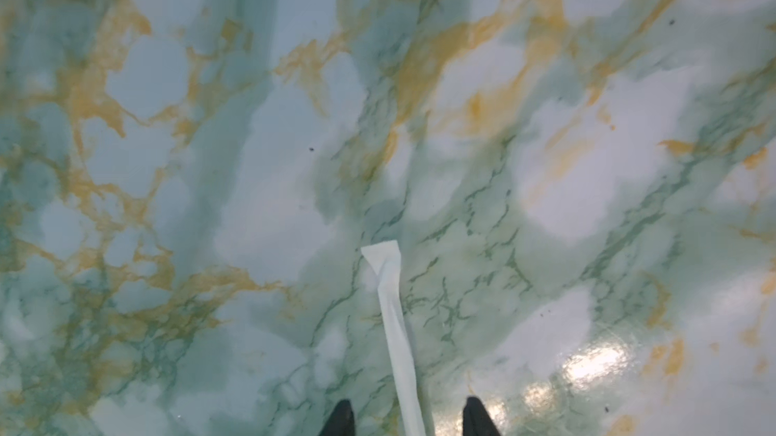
Operator: What distance lies between the white paper-wrapped straw and the tips of the gripper?
Robot: 4.1 cm
